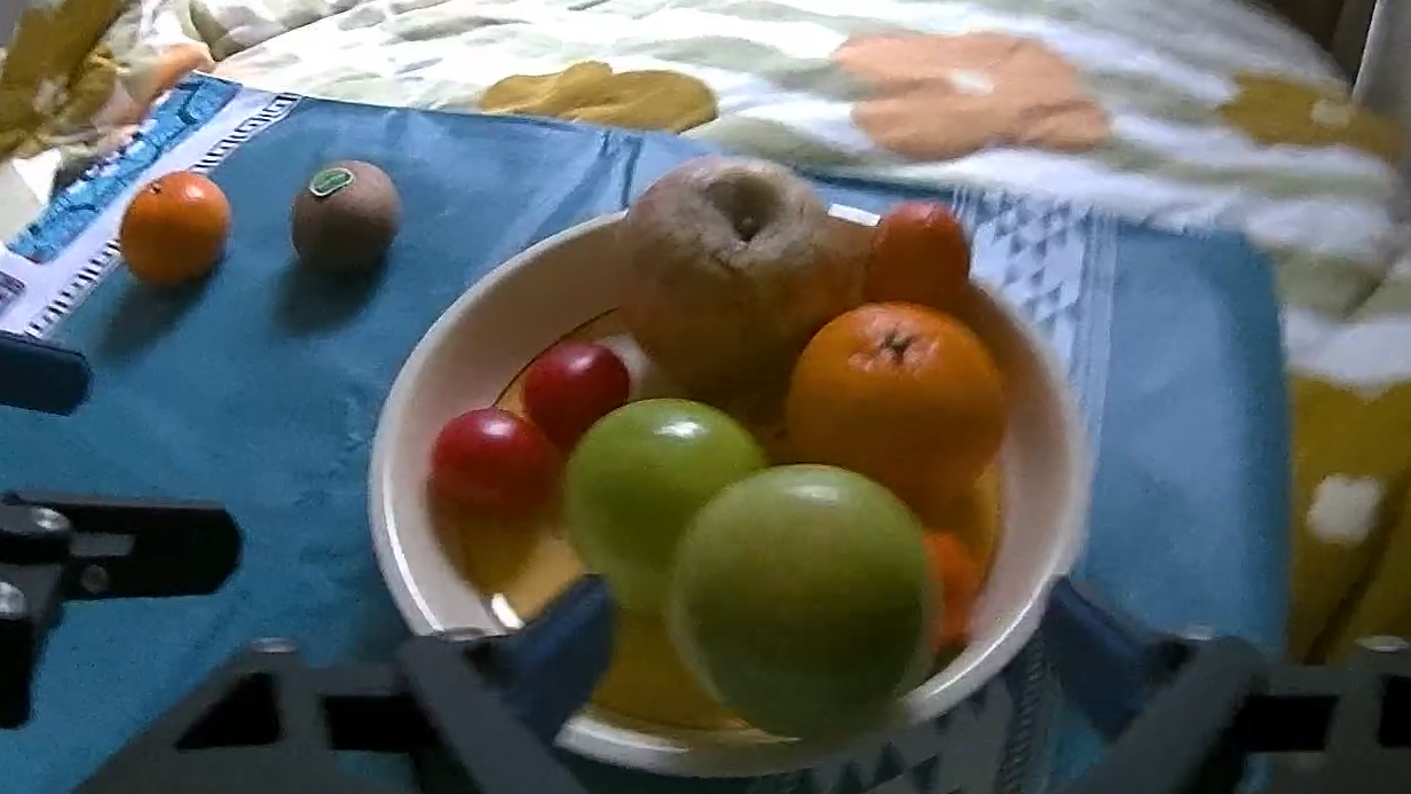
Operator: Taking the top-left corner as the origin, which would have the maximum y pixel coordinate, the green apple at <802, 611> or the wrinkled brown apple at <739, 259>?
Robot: the green apple
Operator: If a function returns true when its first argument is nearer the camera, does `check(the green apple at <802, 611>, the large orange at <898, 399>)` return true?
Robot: yes
